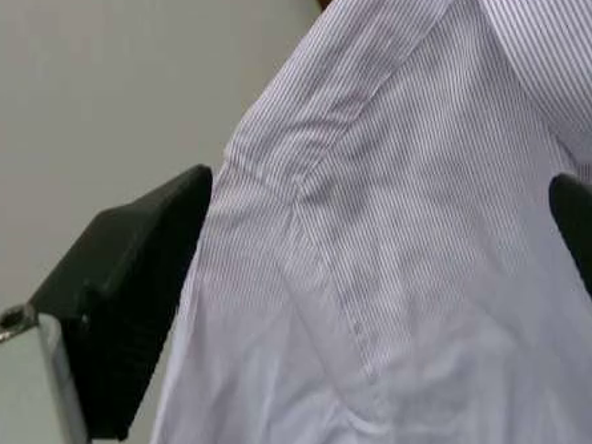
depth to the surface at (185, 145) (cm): 58.4
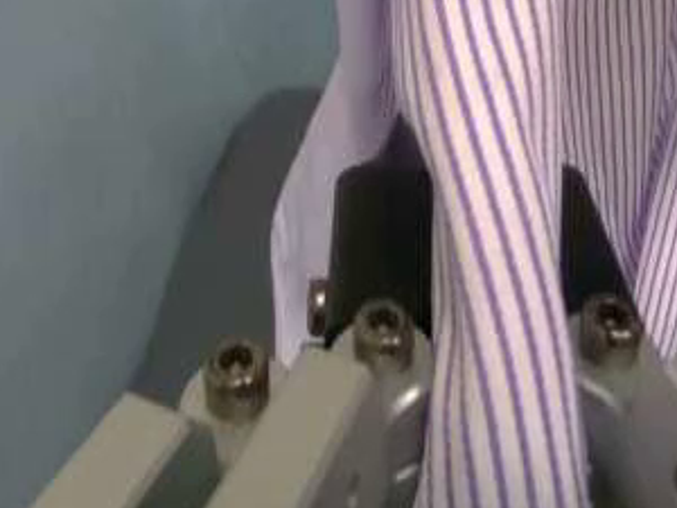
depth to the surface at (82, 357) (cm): 62.3
